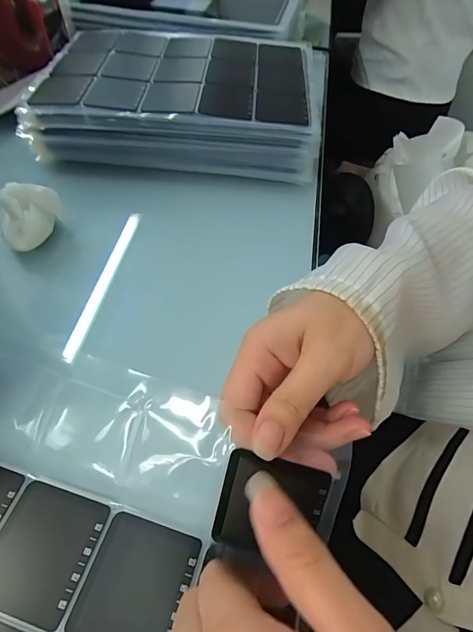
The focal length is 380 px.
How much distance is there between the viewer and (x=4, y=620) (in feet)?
0.586

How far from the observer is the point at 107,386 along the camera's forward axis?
1.722 ft

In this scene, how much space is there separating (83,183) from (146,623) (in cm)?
38.6

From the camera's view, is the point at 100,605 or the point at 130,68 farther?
the point at 130,68

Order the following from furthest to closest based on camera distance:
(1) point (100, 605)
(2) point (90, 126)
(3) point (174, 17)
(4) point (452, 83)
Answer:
(4) point (452, 83), (3) point (174, 17), (2) point (90, 126), (1) point (100, 605)

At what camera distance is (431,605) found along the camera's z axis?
0.244m

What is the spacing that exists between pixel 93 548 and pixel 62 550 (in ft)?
0.051

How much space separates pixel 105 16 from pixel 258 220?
0.383 m

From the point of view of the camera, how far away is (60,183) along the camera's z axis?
0.409m

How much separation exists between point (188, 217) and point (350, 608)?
0.388 meters

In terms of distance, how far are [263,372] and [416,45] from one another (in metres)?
0.930

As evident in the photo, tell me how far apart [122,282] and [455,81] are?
0.884 meters

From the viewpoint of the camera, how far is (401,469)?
1.049 ft

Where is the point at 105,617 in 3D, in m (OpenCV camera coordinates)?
(-0.062, 0.143, 0.182)

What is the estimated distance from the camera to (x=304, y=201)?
0.402 metres

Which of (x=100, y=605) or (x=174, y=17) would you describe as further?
(x=174, y=17)

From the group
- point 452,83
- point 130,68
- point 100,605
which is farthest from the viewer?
point 452,83

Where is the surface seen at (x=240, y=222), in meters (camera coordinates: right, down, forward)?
(0.005, -0.107, 0.442)

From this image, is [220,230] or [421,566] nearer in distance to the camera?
[421,566]

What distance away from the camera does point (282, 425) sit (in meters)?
0.190

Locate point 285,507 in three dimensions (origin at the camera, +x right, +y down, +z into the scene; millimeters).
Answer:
(19, 75, 151)

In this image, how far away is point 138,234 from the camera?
458 millimetres

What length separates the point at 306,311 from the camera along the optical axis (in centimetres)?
19.9
